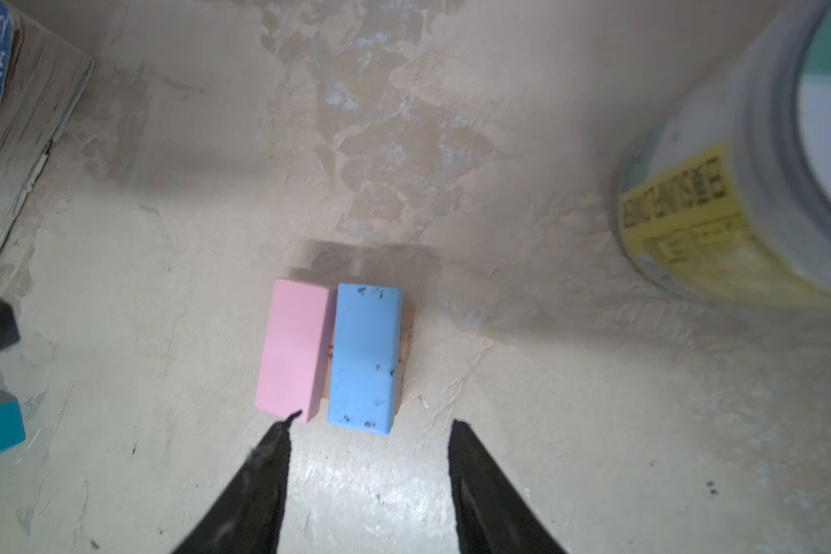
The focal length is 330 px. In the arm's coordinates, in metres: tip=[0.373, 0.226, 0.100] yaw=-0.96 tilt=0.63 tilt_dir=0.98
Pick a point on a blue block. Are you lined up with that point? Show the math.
Blue block: at (366, 357)
Spot straight below the gripper: (402, 388)
Error right in the image ~ -0.014 m
Error up in the image ~ 0.015 m
Image right, in the arm's axes = (cos(yaw), sin(yaw)) = (cos(-0.96), sin(-0.96)) = (0.574, -0.819)
Image up, in the arm's axes = (-sin(yaw), cos(yaw)) = (0.819, 0.574)
Move = error right * image right + error up * image up = -0.014 * (0.574, -0.819) + 0.015 * (0.819, 0.574) = (0.004, 0.020) m
Target = tip + move = (0.373, 0.226) + (0.004, 0.020) = (0.377, 0.246) m
Distance to move = sqrt(0.004**2 + 0.020**2) = 0.02040 m
Lined up (within 0.02 m)? 0.02040 >= 0.02, so no
